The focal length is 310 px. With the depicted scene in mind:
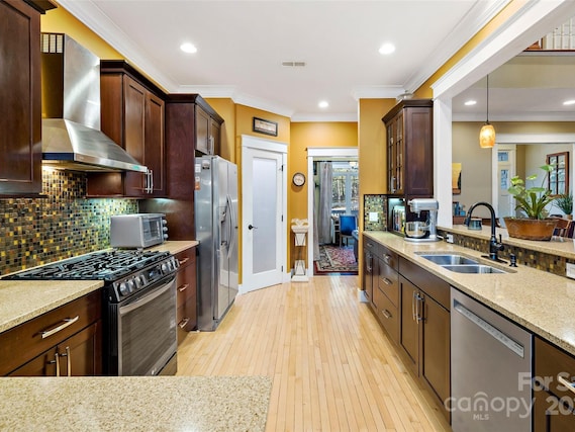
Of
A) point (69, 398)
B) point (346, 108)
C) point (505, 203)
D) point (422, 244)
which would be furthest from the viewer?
point (505, 203)

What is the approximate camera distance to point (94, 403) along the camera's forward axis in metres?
0.67

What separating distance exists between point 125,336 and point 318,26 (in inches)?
109

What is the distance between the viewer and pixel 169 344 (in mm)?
2273

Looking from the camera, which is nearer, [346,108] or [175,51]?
[175,51]

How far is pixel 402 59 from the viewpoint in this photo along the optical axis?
3261 millimetres

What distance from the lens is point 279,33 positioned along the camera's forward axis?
9.23ft

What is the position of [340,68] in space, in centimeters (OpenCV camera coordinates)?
(61, -171, 352)

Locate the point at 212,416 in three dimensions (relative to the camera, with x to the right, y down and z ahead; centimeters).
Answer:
(-15, 40, 62)

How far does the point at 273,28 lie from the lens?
273 cm

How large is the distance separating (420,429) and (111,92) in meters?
3.28

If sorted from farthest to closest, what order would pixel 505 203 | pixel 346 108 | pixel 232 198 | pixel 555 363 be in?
pixel 505 203 > pixel 346 108 > pixel 232 198 > pixel 555 363

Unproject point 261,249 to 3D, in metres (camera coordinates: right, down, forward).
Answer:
(-0.40, 0.52, 4.81)

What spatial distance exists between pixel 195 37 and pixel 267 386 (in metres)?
3.14

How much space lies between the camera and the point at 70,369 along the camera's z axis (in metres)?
1.46

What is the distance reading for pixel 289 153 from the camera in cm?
533

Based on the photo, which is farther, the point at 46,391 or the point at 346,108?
the point at 346,108

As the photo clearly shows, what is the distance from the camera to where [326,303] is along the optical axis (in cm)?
409

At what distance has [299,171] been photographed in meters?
5.43

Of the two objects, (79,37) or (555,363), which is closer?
(555,363)

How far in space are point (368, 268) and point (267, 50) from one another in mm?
2724

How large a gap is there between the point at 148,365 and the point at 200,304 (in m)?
1.30

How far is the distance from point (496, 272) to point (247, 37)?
2.85 meters
